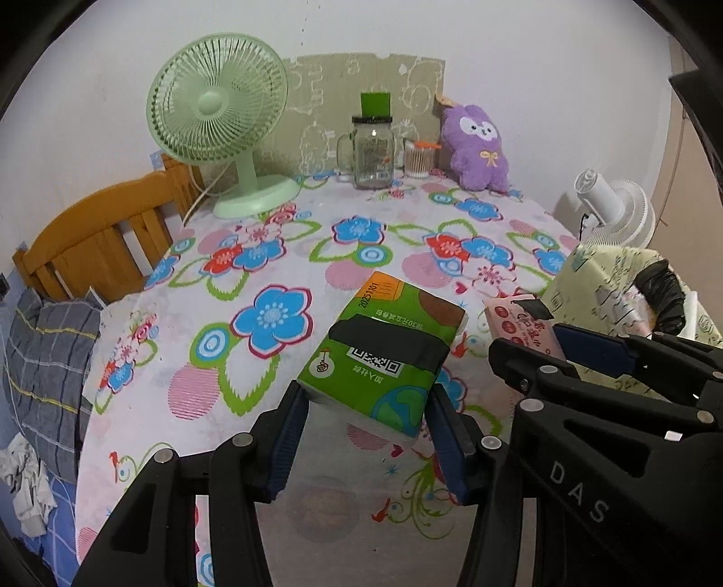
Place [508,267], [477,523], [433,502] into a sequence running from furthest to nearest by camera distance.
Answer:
[508,267] > [433,502] > [477,523]

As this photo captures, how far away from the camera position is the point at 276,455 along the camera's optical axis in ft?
0.24

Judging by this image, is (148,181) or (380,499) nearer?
(380,499)

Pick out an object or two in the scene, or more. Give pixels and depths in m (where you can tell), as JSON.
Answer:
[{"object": "black tape band", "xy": [388, 341]}, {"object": "orange wooden headboard", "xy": [100, 235]}, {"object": "black lid", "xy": [372, 119], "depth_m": 0.381}, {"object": "purple plush toy", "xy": [479, 147], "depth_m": 0.445}, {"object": "pale green desk fan", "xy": [226, 122], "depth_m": 0.277}]

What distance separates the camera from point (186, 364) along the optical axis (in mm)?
221

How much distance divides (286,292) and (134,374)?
0.629ft

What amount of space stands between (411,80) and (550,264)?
1.551ft

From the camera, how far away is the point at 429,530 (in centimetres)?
13.2

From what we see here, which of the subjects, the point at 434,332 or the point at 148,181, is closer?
the point at 434,332

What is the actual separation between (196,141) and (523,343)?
44.0 centimetres

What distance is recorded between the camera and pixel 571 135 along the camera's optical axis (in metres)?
0.51

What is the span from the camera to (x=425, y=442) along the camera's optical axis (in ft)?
0.57

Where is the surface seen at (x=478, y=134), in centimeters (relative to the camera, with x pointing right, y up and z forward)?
(23.1, 36.7, 44.1)

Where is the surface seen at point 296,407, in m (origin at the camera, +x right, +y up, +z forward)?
(-0.025, -0.034, 0.099)

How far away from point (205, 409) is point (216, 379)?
0.03 m

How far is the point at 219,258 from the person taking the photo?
0.34m

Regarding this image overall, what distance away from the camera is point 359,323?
0.12 m

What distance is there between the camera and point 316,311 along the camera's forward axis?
0.866 ft
